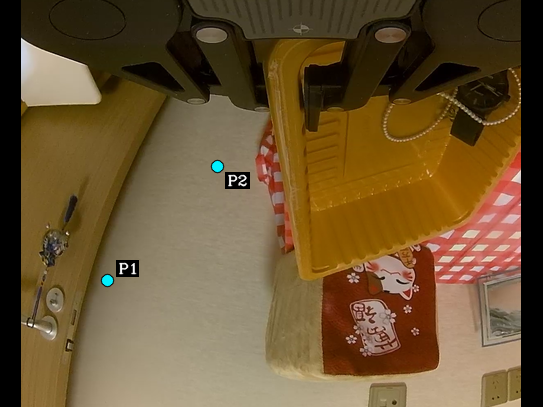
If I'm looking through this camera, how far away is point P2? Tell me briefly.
The distance from the camera to point P2 is 828mm.
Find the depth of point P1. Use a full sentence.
The distance between the camera and point P1 comes out to 671mm.
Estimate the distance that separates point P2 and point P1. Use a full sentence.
The vector from point P2 to point P1 has a length of 428mm.
